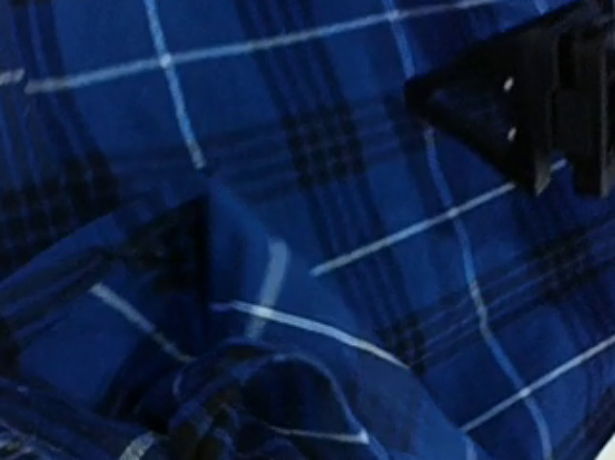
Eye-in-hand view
(1) From the camera's viewpoint, is the spot at pixel <224, 199> closer in than the spot at pixel <426, 342>? True or false?
Solution: true
(2) From the camera's viewpoint, is the spot at pixel <591, 138> closer in than the spot at pixel <518, 205>? True or false?
Solution: true
(3) From the camera's viewpoint, is the spot at pixel <77, 271> closer in than the spot at pixel <442, 306>? True or false?
Solution: true
(4) 10 centimeters — is the spot at pixel <111, 350> closer than that to the camera? True or false?
Solution: false
